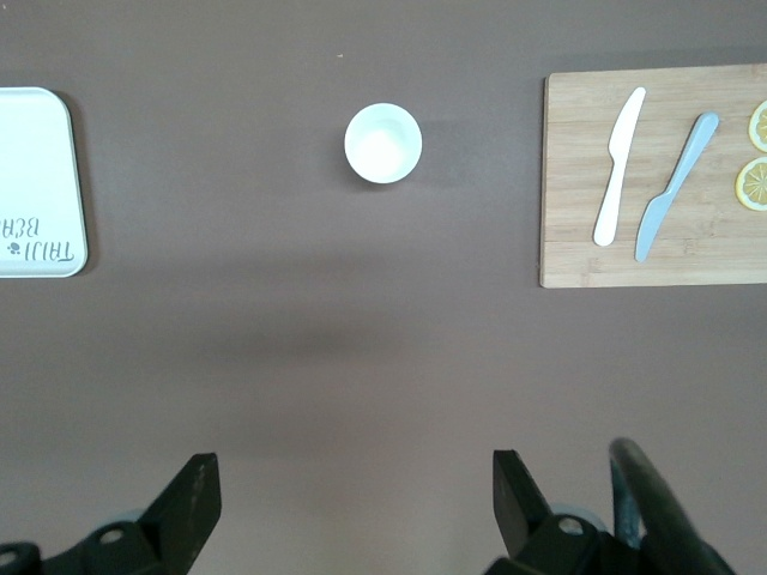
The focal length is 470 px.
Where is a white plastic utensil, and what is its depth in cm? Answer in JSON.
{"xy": [618, 146], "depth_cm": 51.3}
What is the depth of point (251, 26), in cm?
51.6
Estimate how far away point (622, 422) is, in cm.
58.5
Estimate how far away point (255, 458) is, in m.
0.614
